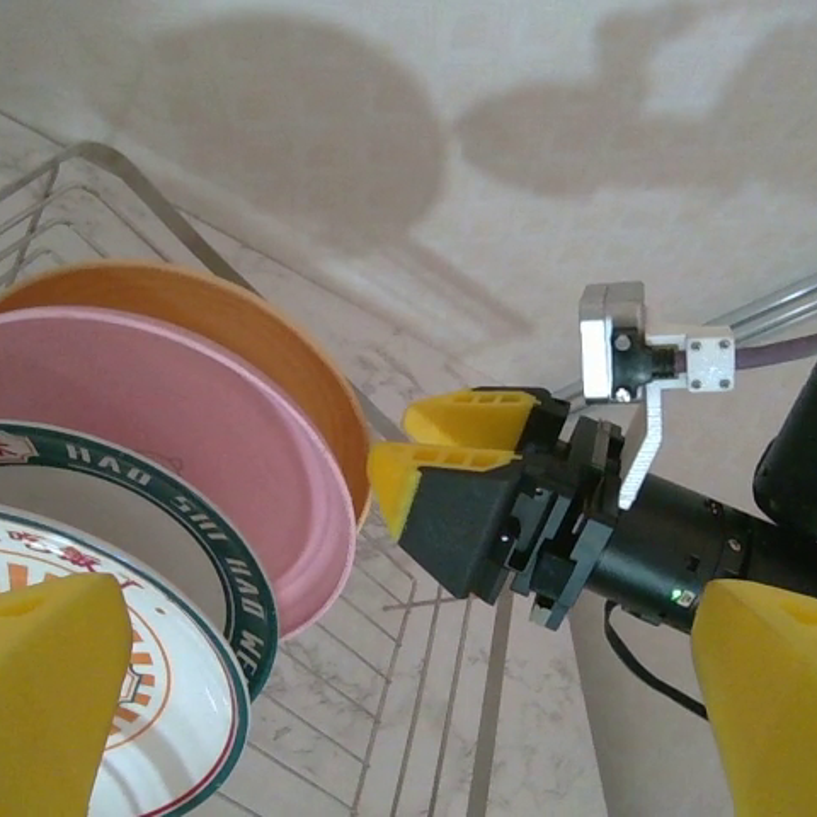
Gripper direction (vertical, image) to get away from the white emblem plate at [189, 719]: up.
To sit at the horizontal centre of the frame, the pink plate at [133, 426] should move right.
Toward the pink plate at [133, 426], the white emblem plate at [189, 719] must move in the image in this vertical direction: up.
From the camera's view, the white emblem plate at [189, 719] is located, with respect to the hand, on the left.
